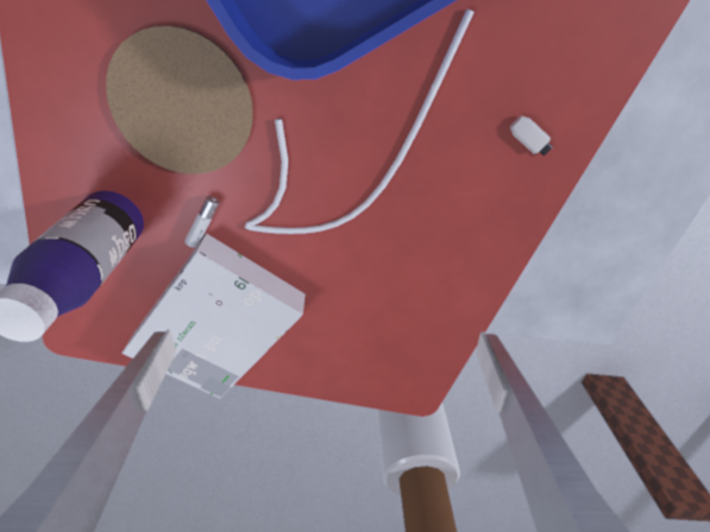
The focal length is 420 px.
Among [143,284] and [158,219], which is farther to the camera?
[143,284]

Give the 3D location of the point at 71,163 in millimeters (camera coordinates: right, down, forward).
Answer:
(-201, -73, 297)

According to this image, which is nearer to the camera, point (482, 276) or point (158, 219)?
point (158, 219)

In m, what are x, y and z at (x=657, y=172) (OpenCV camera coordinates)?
(0.225, -0.069, 0.319)

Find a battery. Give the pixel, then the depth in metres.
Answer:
[202,221], 0.314 metres

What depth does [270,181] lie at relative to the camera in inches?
12.20

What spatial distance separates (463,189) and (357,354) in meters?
0.188

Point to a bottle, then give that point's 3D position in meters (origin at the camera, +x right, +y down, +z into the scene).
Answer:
(64,266), at (-0.167, 0.000, 0.241)

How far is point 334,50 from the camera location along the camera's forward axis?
0.261 m

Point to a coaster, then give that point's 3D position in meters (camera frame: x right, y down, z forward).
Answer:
[180, 99], at (-0.114, -0.109, 0.272)

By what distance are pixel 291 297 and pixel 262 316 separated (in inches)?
1.12

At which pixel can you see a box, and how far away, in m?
(219, 316), 0.342 m

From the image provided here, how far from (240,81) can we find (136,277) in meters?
0.189

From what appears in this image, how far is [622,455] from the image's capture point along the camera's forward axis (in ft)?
7.189

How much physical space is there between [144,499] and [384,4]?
2.738 meters

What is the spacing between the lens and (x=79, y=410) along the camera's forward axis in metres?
1.863

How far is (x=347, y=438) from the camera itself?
6.696 feet

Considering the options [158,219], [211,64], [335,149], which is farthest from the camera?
[158,219]

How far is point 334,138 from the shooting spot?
11.58 inches

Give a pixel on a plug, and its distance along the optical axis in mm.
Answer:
(531, 135), 292 mm

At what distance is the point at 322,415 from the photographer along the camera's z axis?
76.24 inches

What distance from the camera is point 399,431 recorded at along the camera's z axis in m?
0.510
